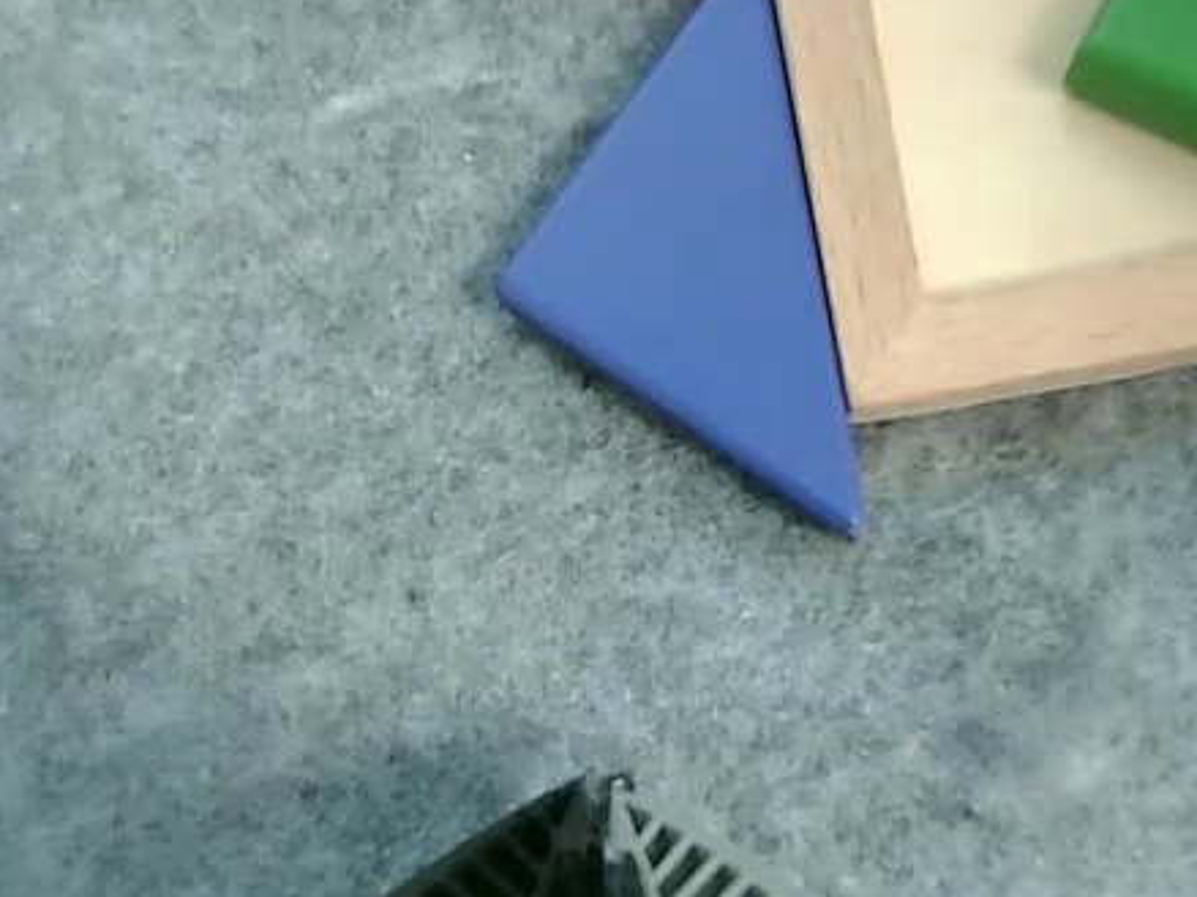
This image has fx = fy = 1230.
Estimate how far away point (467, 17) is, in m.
0.14
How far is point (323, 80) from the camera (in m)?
0.14
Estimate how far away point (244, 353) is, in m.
0.14
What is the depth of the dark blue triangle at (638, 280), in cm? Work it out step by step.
True size ≈ 3.3 cm
Opposite edges: (505, 305), (816, 247)
Size in the image = √((816 - 505)² + (305 - 247)²) = 316 px
Depth = focal length · true size / size in the image = 1230 · 3.3 / 316 = 12.8 cm
